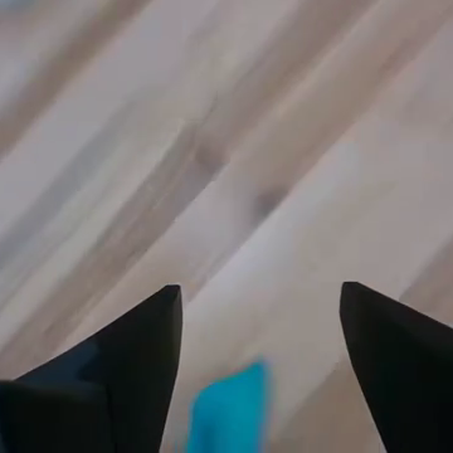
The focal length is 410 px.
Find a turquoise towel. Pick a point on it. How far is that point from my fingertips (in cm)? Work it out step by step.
Where the fingertips would meet: at (259, 301), depth ≈ 11.0 cm
Turquoise towel: at (227, 420), depth ≈ 23.4 cm
Ahead = object depth - fingertip depth = 23.4 - 11.0 = 12.4 cm
Right of the fingertips ≈ -0.7 cm
Down from the fingertips ≈ 9.1 cm
Straight-line distance = √(ahead² + right² + down²) = √(12.4² + (-0.7)² + 9.1²) = 15.4 cm
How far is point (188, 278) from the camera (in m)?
0.251
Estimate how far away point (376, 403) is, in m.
0.086
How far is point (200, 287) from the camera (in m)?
0.249
